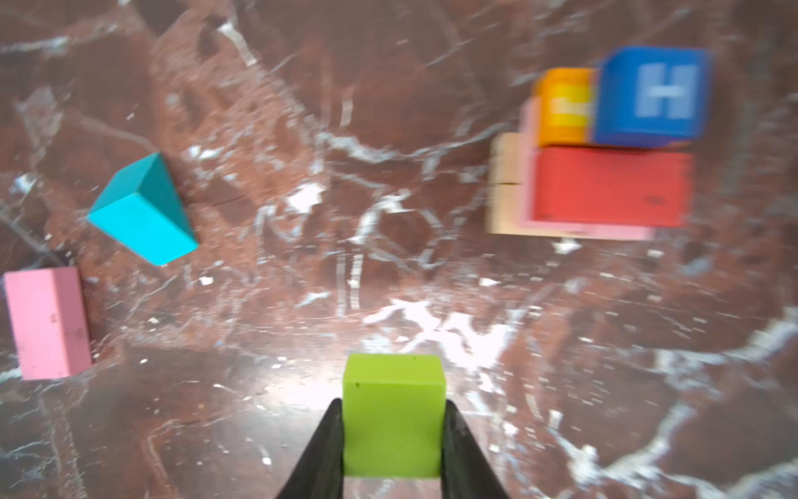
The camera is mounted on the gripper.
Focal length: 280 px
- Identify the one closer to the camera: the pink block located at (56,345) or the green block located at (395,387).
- The green block is nearer.
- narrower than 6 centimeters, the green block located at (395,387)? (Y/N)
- Y
